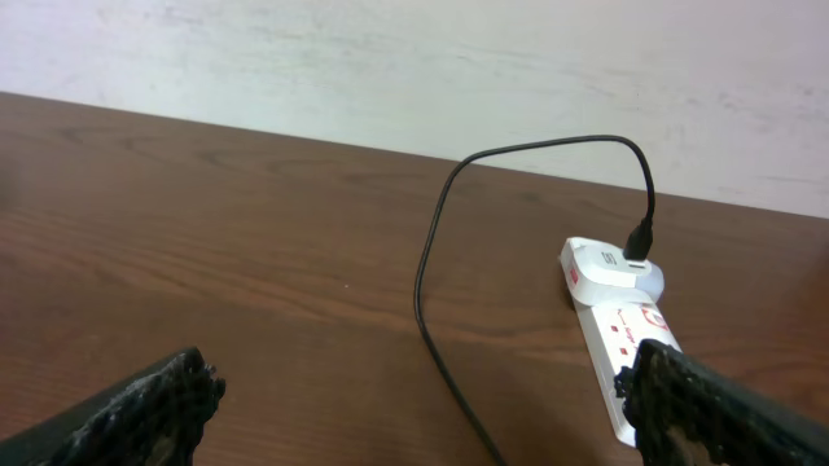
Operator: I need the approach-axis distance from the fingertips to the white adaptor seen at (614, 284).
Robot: Around 21.7 centimeters.
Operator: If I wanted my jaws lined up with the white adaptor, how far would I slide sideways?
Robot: 16.2 centimeters right.
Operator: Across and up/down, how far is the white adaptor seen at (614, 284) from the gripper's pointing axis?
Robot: 16.2 centimeters right and 10.7 centimeters down.
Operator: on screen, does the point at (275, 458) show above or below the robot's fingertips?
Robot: Below.
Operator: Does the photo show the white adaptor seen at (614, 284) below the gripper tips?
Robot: No.
